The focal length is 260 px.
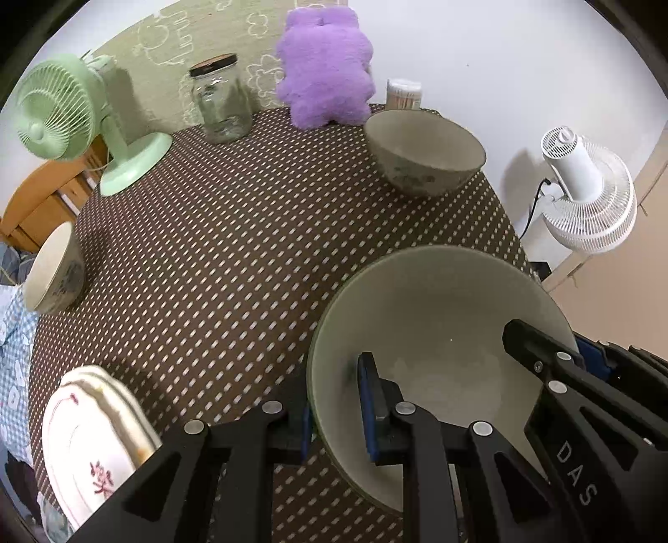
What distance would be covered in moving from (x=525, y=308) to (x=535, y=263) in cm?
126.5

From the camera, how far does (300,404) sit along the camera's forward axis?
3.19 inches

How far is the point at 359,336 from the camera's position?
0.109 meters

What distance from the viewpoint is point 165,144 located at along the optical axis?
1.093ft

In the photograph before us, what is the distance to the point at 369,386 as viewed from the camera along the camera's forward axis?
0.088m

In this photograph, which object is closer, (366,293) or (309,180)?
(366,293)

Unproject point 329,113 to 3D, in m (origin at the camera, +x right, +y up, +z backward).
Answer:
(-0.011, 0.253, -0.303)

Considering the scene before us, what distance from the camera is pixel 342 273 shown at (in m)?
0.216

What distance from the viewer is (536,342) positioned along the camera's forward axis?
0.284 ft

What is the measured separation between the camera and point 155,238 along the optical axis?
0.243 m

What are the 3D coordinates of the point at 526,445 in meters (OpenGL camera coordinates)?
(0.088, -0.072, -0.078)

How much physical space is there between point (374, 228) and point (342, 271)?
2.24 inches

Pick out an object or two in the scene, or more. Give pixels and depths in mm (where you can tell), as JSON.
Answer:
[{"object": "brown white-dotted worktop", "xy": [234, 233], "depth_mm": 238}, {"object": "green wall covering", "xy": [166, 46]}]

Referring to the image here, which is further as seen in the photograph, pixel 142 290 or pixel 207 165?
pixel 207 165

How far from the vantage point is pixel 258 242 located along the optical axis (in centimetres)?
23.3

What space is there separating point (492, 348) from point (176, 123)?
604 millimetres

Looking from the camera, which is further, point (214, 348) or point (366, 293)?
point (214, 348)

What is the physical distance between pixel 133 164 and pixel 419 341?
0.497 m
